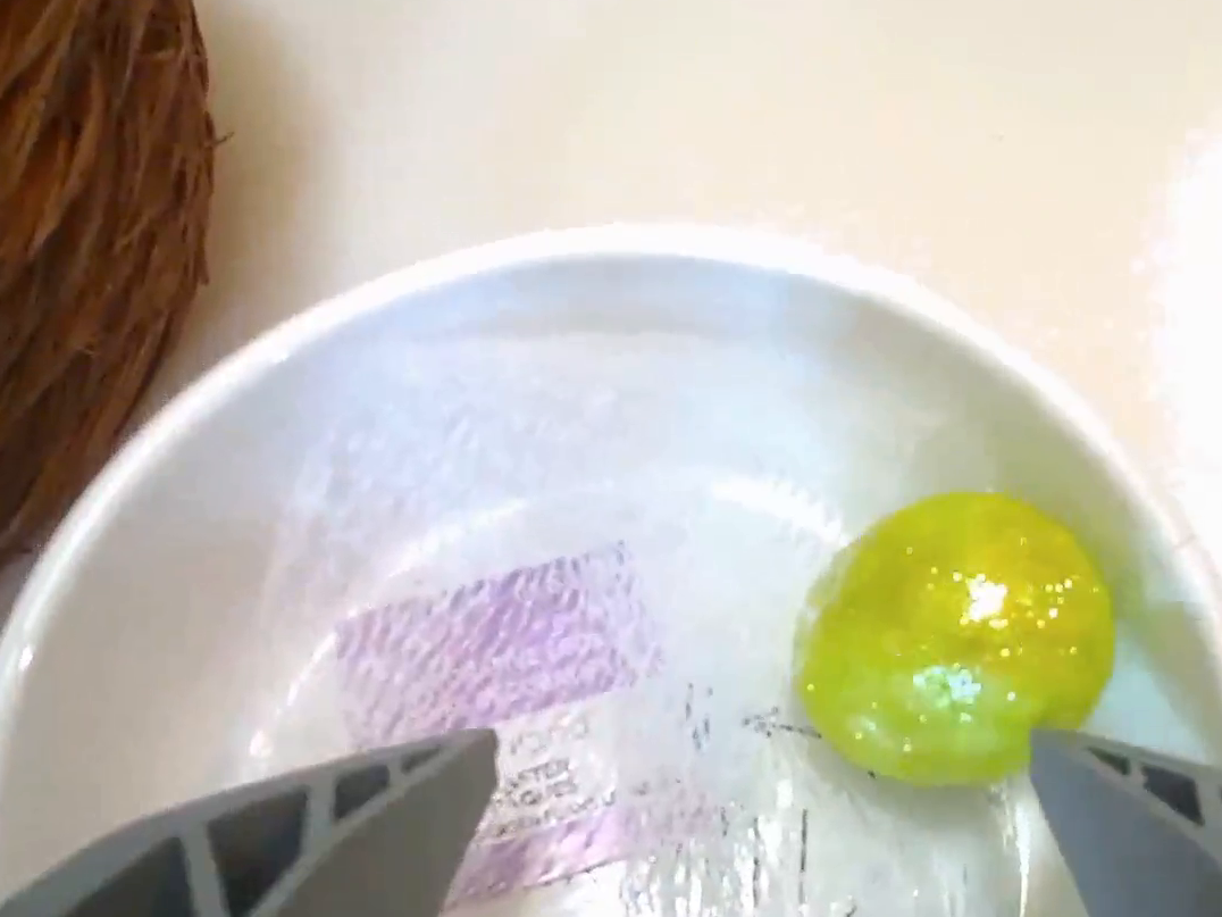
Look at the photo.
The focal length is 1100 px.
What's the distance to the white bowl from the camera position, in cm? 11.9 cm
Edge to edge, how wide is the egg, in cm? 3.9 cm
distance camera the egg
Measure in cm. 12.5 cm
